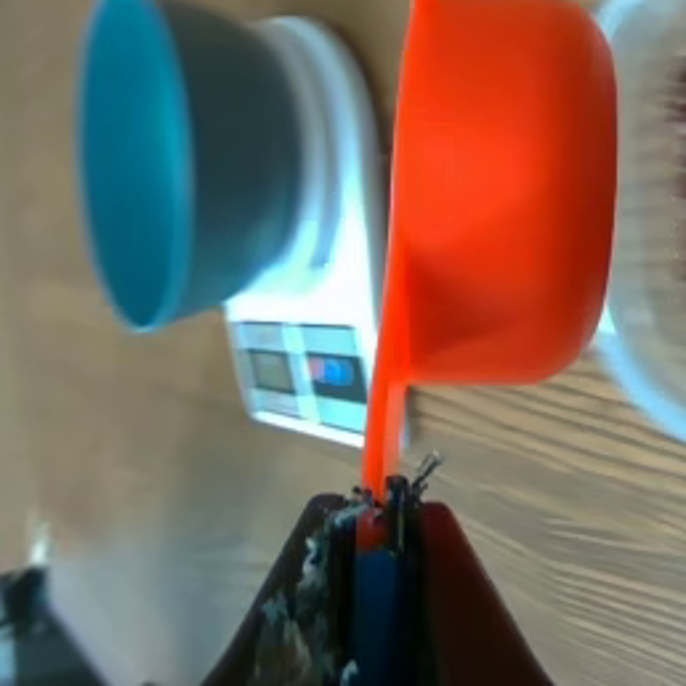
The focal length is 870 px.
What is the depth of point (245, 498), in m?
0.577
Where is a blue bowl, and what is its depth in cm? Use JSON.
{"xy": [187, 120], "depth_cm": 34.7}
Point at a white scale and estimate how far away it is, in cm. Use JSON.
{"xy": [307, 312], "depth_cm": 44.3}
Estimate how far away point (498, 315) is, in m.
0.109
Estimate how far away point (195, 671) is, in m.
0.680
